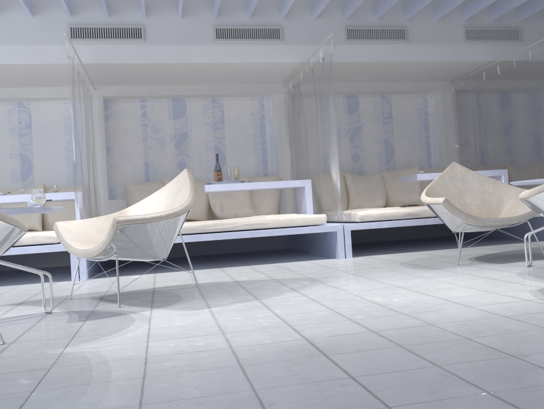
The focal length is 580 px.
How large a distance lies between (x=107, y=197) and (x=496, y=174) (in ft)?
14.2

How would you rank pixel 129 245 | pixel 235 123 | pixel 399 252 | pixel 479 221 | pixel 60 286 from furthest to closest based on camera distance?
1. pixel 235 123
2. pixel 399 252
3. pixel 60 286
4. pixel 479 221
5. pixel 129 245

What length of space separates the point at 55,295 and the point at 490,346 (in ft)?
9.49

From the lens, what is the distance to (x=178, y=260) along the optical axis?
6.27 meters

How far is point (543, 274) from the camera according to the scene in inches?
128

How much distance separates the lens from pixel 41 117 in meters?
6.77

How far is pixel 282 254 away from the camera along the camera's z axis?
6.04 m

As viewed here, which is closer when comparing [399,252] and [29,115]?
[399,252]

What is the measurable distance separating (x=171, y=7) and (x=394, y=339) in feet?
15.9

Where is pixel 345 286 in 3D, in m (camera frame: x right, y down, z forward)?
(0.41, 0.46, 3.29)

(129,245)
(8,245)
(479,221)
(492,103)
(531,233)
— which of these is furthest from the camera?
(492,103)

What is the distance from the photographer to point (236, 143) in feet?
23.5

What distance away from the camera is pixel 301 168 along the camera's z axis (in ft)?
21.0

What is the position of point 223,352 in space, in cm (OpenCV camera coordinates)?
(-16, 48, 191)

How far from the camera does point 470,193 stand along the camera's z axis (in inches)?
178

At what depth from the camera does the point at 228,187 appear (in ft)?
18.7

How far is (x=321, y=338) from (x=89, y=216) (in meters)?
3.85

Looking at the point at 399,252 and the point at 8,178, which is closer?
the point at 399,252

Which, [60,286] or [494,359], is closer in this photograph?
[494,359]

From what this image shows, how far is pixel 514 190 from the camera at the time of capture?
4440mm

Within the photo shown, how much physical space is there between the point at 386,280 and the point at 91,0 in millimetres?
4140

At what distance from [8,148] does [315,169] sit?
351 cm

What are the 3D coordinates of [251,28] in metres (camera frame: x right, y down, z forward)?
(-0.21, -1.81, 6.00)
